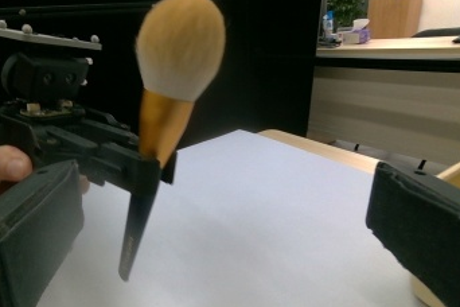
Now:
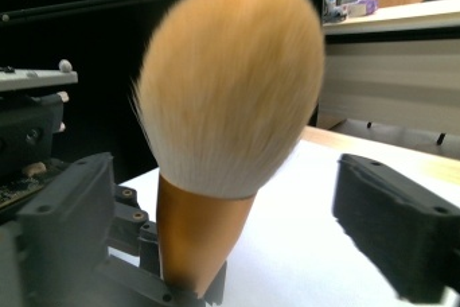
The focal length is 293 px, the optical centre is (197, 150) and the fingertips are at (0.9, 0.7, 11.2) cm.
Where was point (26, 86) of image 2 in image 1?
[72, 45]
